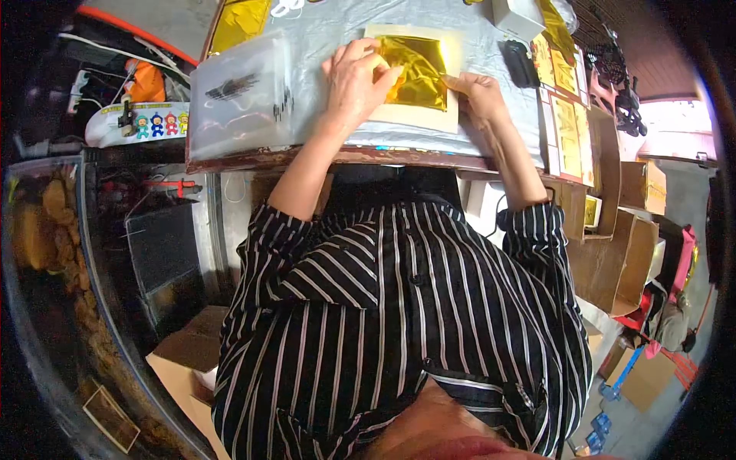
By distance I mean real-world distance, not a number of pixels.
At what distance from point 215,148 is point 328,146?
0.246 m

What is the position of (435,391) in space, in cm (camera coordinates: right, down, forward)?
(5.5, 12.1, 14.1)

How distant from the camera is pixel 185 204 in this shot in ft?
3.269

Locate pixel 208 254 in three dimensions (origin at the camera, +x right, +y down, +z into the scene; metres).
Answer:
(-0.795, 0.128, 1.028)

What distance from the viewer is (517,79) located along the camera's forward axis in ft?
1.037

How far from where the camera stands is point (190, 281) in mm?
879

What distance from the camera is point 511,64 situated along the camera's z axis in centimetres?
30.8

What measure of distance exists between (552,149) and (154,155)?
1.483 metres

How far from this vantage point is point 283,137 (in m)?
0.363

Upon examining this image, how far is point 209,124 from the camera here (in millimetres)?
350

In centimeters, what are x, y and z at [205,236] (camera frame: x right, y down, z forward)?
(-79.5, 3.9, 100.2)

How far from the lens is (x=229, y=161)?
370 mm

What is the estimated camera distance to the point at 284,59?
0.332m

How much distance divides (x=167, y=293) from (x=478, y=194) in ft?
4.719

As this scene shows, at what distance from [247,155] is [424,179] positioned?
1.270ft

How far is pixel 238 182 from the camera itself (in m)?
1.061
